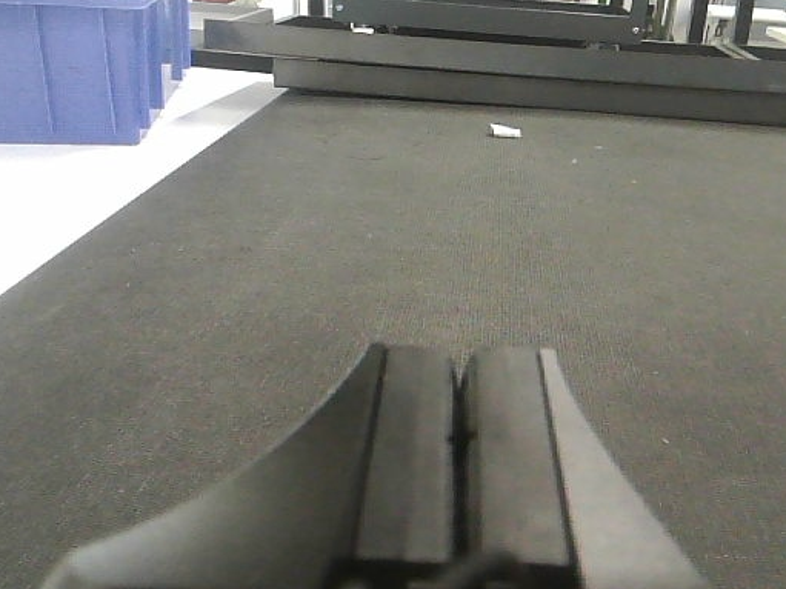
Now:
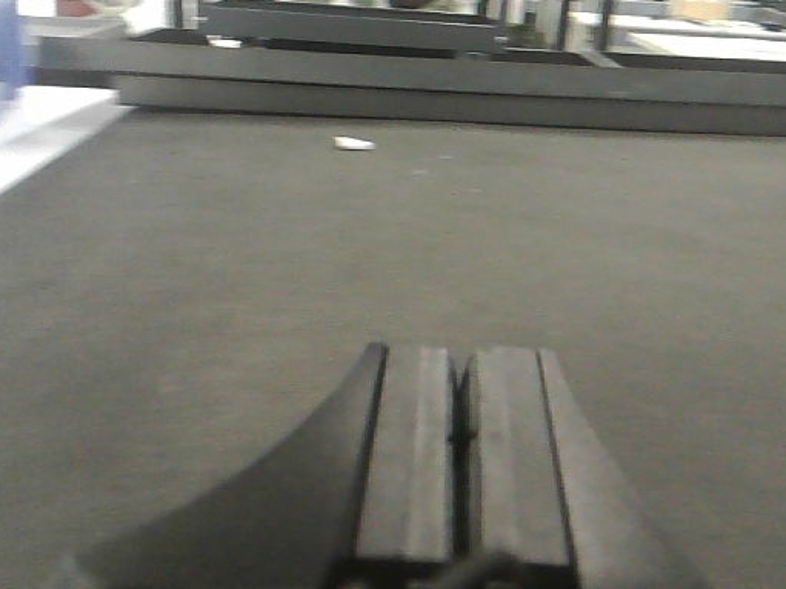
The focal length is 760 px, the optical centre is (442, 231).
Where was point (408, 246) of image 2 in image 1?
[571, 233]
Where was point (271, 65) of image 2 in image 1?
[421, 52]
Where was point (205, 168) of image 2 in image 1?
[364, 149]
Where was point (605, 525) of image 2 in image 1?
on the gripper
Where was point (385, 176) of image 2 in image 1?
[537, 163]
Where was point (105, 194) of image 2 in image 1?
[278, 170]
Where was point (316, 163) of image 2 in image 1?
[468, 149]
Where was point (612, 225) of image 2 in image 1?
[780, 222]
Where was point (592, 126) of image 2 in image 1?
[743, 121]
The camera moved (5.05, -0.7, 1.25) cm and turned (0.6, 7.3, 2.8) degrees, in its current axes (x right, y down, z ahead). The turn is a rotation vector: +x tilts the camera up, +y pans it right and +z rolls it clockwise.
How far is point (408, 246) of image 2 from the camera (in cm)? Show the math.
Match in image 1: (571, 233)
Lens distortion: small
Without the rotation = (571, 233) rotated by (-0.6, -7.3, -2.8) degrees = (473, 237)
Parallax in x = 473 - 408 = 65 px
Pixels from centre = 473 - 442 = 31 px
Depth = (focal length × move right - pixels from centre × move ahead) / parallax = (760 × 5.05 - 31 × 1.25) / 65 = (3838 - 38.75) / 65 = 3799.25 / 65 = 58.5 cm
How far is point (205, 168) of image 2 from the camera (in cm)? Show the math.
Match in image 1: (364, 149)
Lens distortion: small
Without the rotation = (364, 149) rotated by (-0.6, -7.3, -2.8) degrees = (261, 162)
Parallax in x = 261 - 205 = 56 px
Pixels from centre = 261 - 442 = -181 px
Depth = (focal length × move right - pixels from centre × move ahead) / parallax = (760 × 5.05 - (-181) × 1.25) / 56 = (3838 - (-226.25)) / 56 = 4064.25 / 56 = 72.6 cm
